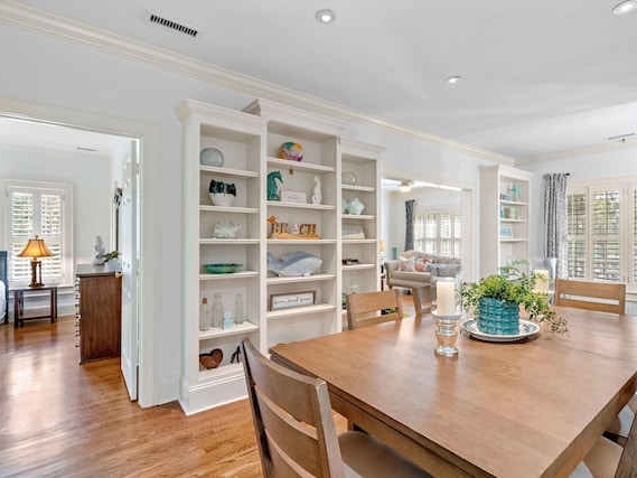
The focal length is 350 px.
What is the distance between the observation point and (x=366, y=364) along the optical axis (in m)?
1.30

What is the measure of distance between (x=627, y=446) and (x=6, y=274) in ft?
22.1

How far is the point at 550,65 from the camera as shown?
2655 mm

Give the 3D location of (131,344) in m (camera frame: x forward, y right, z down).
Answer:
(2.82, -1.48, 0.84)

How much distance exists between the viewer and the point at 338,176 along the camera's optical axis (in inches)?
128

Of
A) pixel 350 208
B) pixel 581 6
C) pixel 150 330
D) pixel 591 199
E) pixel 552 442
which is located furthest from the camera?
pixel 591 199

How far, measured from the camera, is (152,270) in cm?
263

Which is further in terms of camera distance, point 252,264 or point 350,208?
point 350,208

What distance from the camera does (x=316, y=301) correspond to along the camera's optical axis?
340 cm

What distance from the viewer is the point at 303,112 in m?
2.97

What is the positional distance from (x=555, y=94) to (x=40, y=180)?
22.9 ft

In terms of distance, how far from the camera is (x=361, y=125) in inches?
152

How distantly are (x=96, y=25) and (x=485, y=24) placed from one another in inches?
98.0

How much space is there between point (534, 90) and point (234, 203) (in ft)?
9.53

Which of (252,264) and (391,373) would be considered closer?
(391,373)

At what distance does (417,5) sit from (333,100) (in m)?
1.49

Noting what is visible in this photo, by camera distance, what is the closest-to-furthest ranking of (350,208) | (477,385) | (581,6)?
(477,385) → (581,6) → (350,208)

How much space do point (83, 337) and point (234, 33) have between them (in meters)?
3.23

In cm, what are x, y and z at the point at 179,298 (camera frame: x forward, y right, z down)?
(275, -108, 46)

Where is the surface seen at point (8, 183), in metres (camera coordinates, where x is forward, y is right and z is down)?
(5.34, -4.60, -0.83)

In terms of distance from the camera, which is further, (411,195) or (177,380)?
(411,195)

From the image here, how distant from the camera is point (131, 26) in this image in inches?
90.4

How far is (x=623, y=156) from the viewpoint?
475cm
